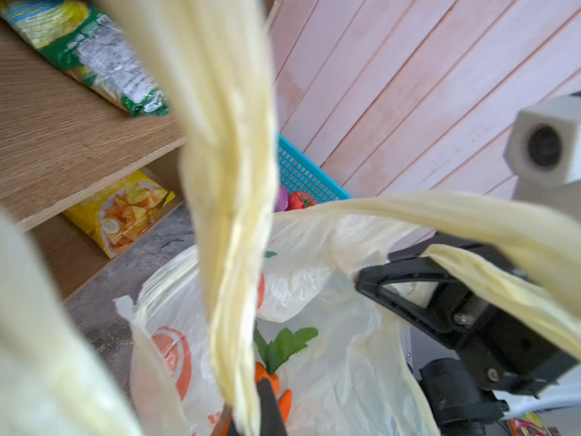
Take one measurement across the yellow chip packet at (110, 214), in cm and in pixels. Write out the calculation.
Actual span ~ 11.1 cm
Edge pixels: (89, 236), (148, 177)
Span in the image = sqrt((148 - 89)**2 + (236 - 177)**2) = 83 px
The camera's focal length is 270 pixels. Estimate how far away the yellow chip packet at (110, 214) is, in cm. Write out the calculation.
Distance = focal length * actual span / span in the image = 270 * 11.1 / 83 = 36.1 cm
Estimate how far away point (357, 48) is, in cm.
49.3
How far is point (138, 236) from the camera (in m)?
0.356
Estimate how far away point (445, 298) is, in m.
0.171
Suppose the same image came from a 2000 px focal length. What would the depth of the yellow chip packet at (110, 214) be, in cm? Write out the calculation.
Distance = focal length * actual span / span in the image = 2000 * 11.1 / 83 = 267.5 cm
